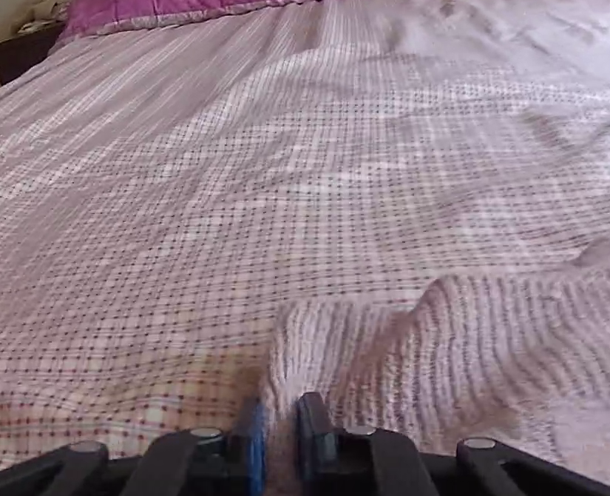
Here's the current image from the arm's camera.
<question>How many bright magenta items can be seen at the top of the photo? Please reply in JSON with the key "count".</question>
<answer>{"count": 1}</answer>
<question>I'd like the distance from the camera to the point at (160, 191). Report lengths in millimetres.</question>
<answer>Around 388 mm.</answer>
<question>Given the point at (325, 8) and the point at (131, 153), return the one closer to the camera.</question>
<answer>Going with the point at (131, 153).</answer>
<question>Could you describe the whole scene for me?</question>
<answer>A bed covered with a pale checked sheet fills most of the view, with a bright magenta item at the far end. In the foreground, a black gripper is at the edge of a pale pink, ribbed piece of fabric lying on the sheet.</answer>
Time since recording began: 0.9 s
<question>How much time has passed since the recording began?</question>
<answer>0.9 seconds have passed since the recording began.</answer>
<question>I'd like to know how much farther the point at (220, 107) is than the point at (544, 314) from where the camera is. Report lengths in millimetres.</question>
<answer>About 346 mm further away.</answer>
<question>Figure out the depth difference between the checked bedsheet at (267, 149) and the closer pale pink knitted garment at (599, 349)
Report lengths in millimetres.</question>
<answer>by 254 mm</answer>
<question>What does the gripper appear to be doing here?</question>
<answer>Handling a soft ribbed fabric item</answer>
